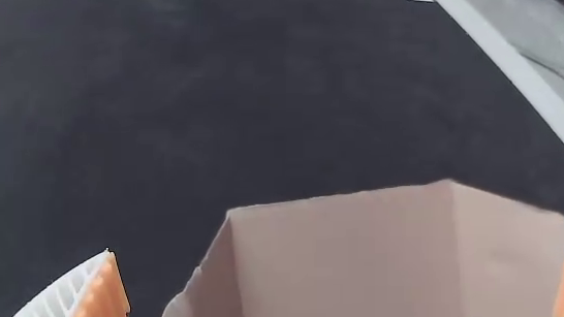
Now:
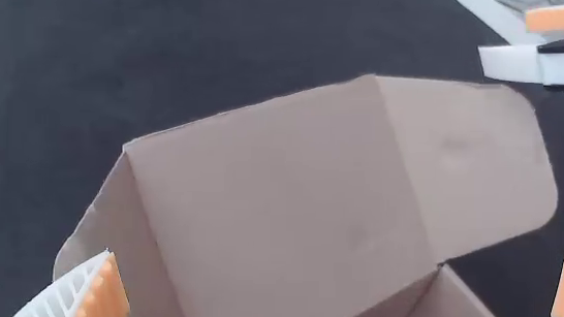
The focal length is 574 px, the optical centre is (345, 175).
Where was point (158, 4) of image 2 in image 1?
[228, 48]
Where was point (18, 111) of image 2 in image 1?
[80, 136]
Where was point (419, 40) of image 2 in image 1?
[473, 123]
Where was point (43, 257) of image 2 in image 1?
hidden
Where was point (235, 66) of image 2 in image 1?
[297, 127]
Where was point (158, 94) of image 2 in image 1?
[221, 145]
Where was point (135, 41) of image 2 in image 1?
[203, 84]
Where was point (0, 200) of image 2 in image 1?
[57, 225]
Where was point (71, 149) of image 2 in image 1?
[132, 187]
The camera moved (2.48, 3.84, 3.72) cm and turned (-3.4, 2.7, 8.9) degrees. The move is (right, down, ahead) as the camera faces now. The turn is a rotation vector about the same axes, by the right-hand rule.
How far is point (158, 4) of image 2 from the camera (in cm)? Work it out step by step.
In image 1: (228, 48)
Lens distortion: too large to triangulate
Estimated depth ≈ 67.2 cm
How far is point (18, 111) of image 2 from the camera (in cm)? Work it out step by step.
In image 1: (80, 136)
Lens distortion: too large to triangulate
Estimated depth ≈ 48.1 cm
